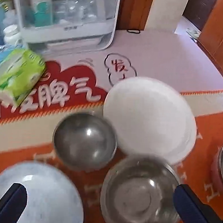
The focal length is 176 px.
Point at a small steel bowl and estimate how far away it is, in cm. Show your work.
Location: (85, 140)
Opposite edges: (52, 141), (117, 141)
Apparent size = 117 - 52 = 65 px
Physical size ~ 10.9 cm
Depth = focal length * physical size / apparent size = 176 * 10.9 / 65 = 29.5 cm
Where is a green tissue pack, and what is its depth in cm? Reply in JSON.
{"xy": [15, 76], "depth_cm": 33.4}
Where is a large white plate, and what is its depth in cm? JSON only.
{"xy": [148, 119], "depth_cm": 38.6}
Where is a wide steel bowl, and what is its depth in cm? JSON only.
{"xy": [139, 196], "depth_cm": 31.2}
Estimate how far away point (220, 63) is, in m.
1.53
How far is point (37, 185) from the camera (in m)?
0.29
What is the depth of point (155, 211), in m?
0.30
